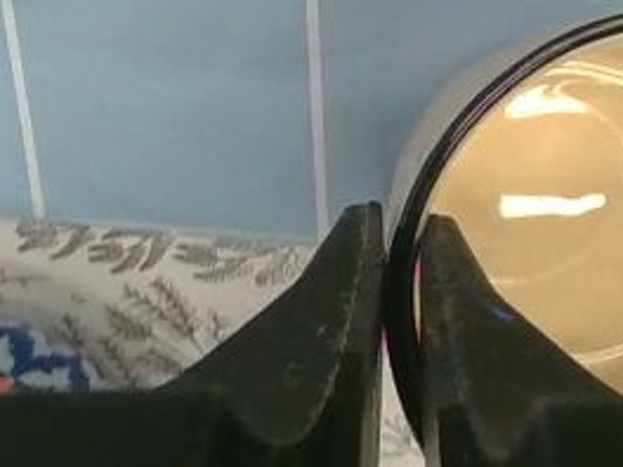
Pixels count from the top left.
(1) What's the camera's distance to point (57, 255), in centimetres?
Solution: Its depth is about 28.1 cm.
(2) Find the depth of point (38, 321). Answer in centimetres.
Solution: Approximately 29.4 cm.
(3) I want the one farther from the camera, point (447, 45) or point (407, 378).
Solution: Point (447, 45) is deeper.
(4) point (182, 8) vs point (494, 416), which is further away
Solution: Point (182, 8) is the farther one.
(5) Estimate how far from the lens point (388, 180) is. Answer in centimetres.
Solution: Around 23.9 cm.
(6) Estimate how far point (494, 416) lies from point (447, 45) in the physical scene. Answer in centimetres.
Solution: The distance is about 15.8 cm.
